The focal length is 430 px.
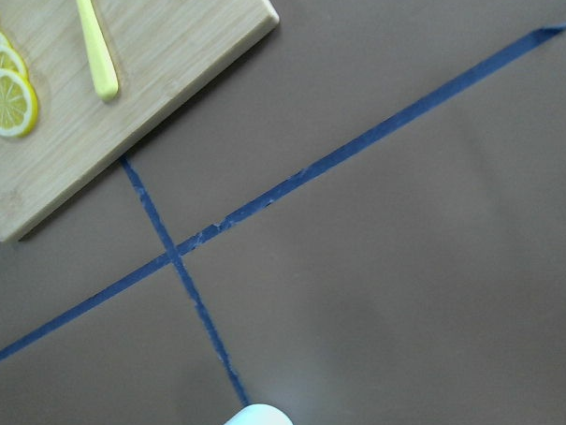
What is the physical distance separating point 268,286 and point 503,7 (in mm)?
254

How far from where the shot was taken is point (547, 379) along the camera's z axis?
0.289 m

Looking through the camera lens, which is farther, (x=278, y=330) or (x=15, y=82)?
(x=15, y=82)

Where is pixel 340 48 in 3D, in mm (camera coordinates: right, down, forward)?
(41, -118, 310)

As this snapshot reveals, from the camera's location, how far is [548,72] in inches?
10.71

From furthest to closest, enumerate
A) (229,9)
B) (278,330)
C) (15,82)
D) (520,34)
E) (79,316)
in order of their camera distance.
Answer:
1. (79,316)
2. (15,82)
3. (278,330)
4. (229,9)
5. (520,34)

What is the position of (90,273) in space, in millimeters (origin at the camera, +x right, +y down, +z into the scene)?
(-179, 57, 400)

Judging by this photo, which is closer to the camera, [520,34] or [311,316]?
[520,34]

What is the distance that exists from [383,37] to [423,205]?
120 mm

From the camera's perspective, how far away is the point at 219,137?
1.136ft

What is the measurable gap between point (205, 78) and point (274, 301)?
7.21 inches

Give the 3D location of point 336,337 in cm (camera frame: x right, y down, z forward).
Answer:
(4.1, 9.6, 33.2)

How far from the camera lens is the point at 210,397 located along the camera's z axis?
1.219ft

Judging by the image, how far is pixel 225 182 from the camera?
1.142 feet

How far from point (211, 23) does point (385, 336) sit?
0.266 metres

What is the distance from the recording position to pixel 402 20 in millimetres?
296

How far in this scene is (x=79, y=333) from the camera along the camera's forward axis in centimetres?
41.1

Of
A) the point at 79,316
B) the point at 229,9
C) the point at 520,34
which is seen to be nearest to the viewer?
the point at 520,34

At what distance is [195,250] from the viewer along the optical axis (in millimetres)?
363

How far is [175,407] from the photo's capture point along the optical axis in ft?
1.260

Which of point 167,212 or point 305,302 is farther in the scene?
point 167,212

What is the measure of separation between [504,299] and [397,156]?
12.0 cm

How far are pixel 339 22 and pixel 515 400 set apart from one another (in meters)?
0.289
